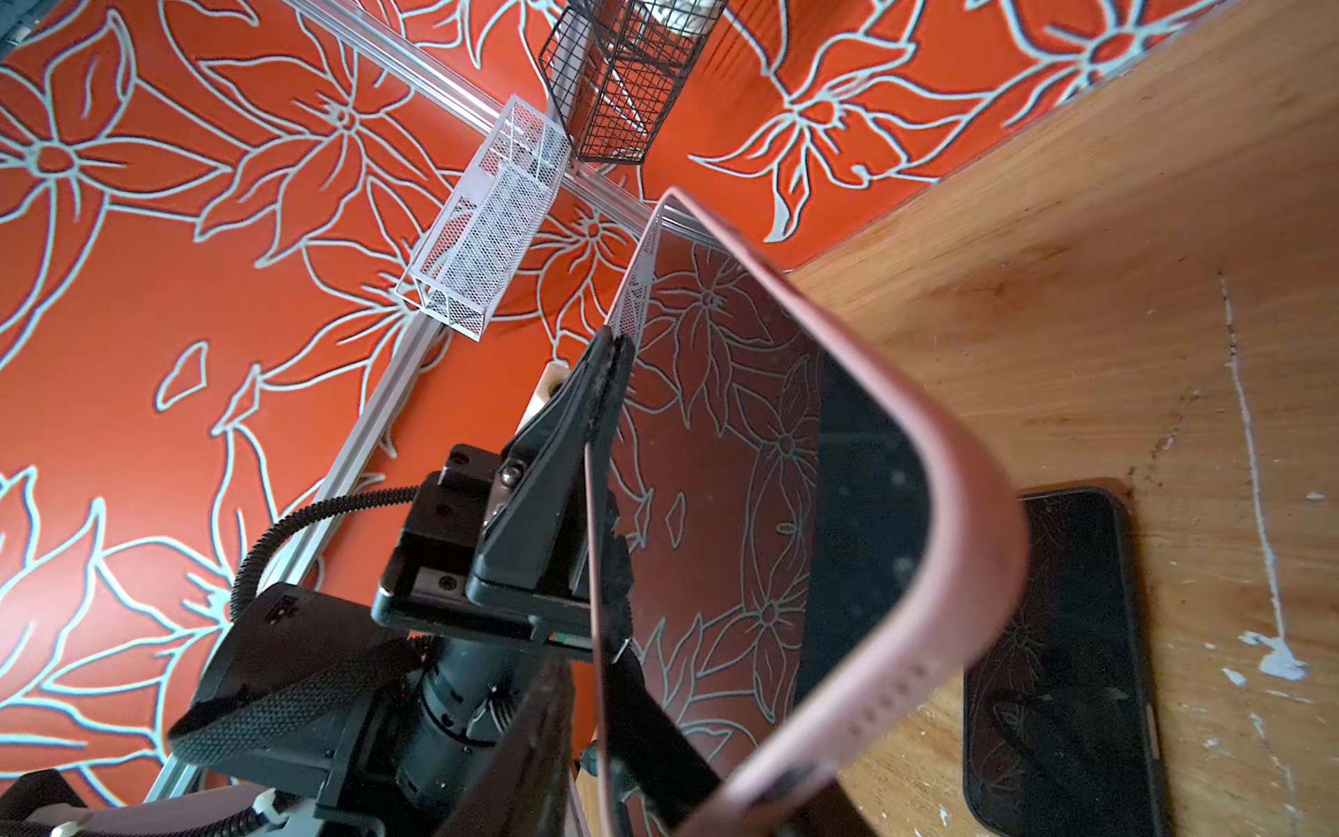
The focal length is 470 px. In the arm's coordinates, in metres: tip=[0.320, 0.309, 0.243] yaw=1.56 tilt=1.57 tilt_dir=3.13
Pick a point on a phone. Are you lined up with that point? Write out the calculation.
Phone: pixel (1062, 757)
Spot straight below the gripper: below the picture
Error right in the picture ≈ -0.023 m
Error up in the picture ≈ 0.059 m
Picture right, in the arm's axes = (cos(yaw), sin(yaw)) = (cos(1.56), sin(1.56)) = (0.011, 1.000)
Picture up, in the arm's axes = (-sin(yaw), cos(yaw)) = (-1.000, 0.011)
Move = error right × picture right + error up × picture up = -0.023 × (0.011, 1.000) + 0.059 × (-1.000, 0.011) = (-0.059, -0.022) m
Target = tip + move = (0.320, 0.309) + (-0.059, -0.022) = (0.261, 0.287) m
Distance to move = √((-0.059)² + (-0.022)²) = 0.063 m
Lined up (within 0.02 m)? 0.063 ≥ 0.02, so no
